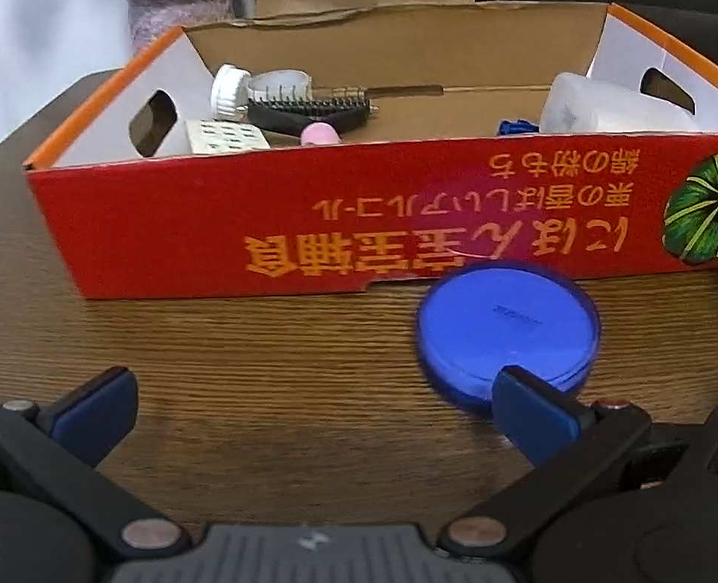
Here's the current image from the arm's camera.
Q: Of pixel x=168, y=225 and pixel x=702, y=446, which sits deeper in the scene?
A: pixel x=168, y=225
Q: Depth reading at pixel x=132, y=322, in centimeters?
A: 22.7
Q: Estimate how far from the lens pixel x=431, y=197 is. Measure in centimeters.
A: 19.6
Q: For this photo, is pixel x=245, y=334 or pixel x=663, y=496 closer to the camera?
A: pixel x=663, y=496
